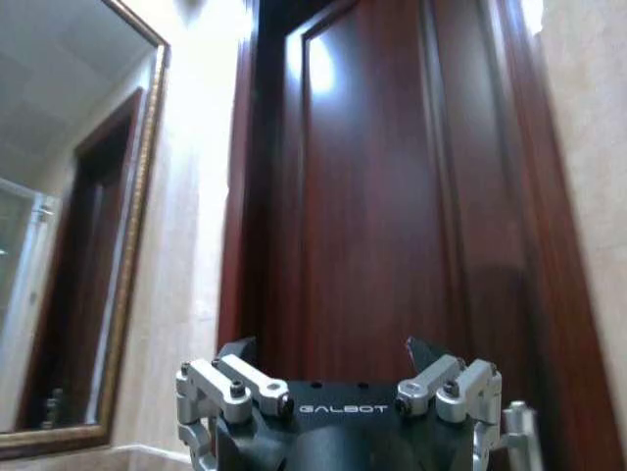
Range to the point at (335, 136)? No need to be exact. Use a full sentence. From where the picture was taken, the point at (335, 136) is about 899 millimetres away.
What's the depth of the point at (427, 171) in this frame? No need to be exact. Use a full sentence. The point at (427, 171) appears at a camera distance of 727 millimetres.
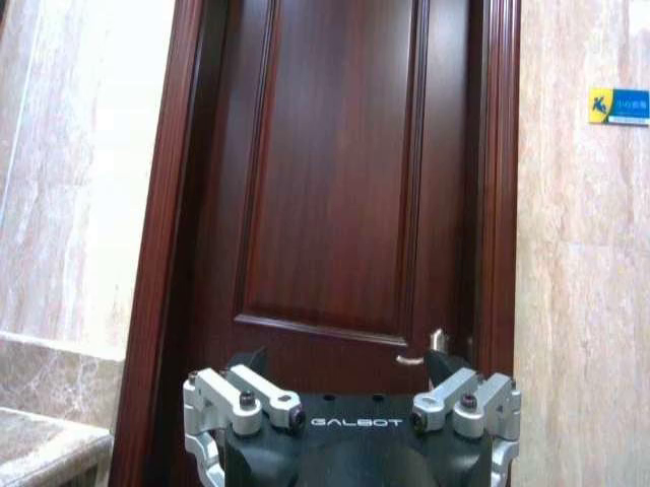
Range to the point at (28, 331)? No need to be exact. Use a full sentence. From where the picture was taken, the point at (28, 331) is about 730 millimetres away.
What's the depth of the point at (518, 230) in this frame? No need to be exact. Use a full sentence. The point at (518, 230) appears at a camera distance of 690 millimetres.
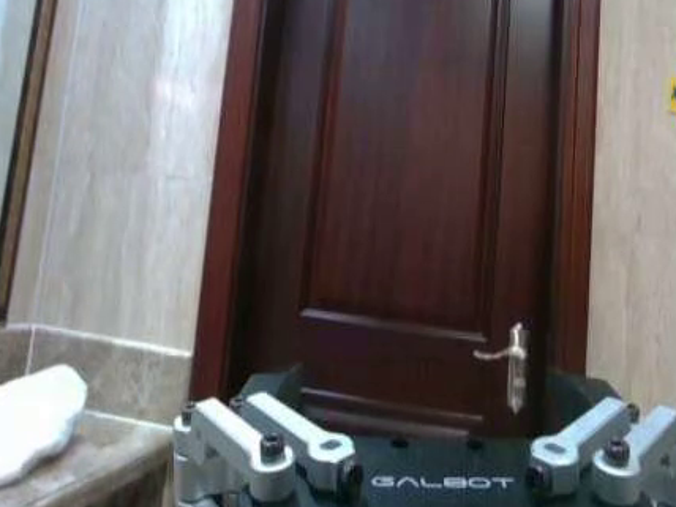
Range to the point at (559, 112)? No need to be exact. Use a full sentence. From where the picture was taken, the point at (559, 112) is about 1060 millimetres away.
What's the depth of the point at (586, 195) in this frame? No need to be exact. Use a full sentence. The point at (586, 195) appears at a camera distance of 994 millimetres.
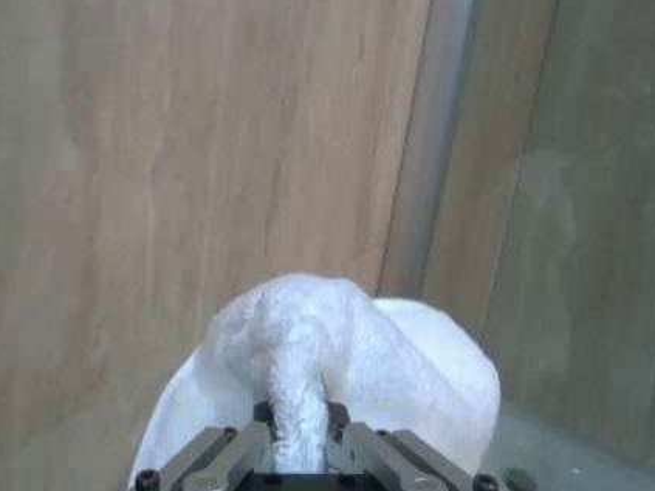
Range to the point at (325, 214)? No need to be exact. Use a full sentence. From where the picture was taken, the point at (325, 214) is about 428 millimetres away.
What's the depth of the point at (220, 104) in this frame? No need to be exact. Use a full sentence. The point at (220, 104) appears at a camera distance of 279 millimetres.
